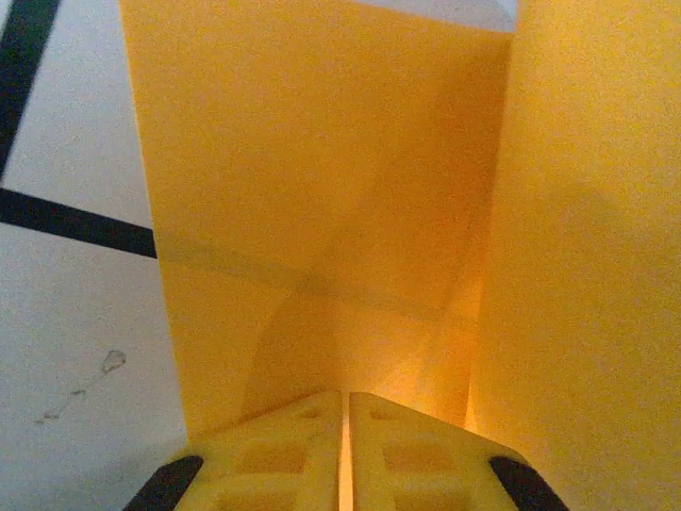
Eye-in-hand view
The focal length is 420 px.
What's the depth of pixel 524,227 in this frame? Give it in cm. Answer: 10.4 cm
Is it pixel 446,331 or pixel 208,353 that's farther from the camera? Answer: pixel 446,331
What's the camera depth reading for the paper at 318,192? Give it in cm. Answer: 8.1 cm
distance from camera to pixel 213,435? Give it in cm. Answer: 7.5 cm
